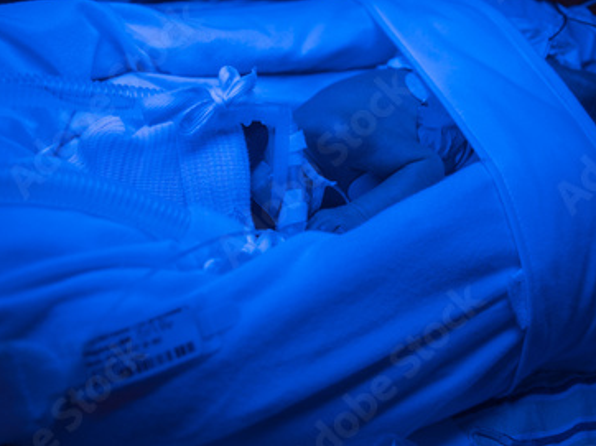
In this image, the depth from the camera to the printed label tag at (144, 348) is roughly 15 in.
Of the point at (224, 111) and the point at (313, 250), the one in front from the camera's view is the point at (313, 250).
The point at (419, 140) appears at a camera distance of 22 in.
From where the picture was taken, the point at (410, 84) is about 22 in away.
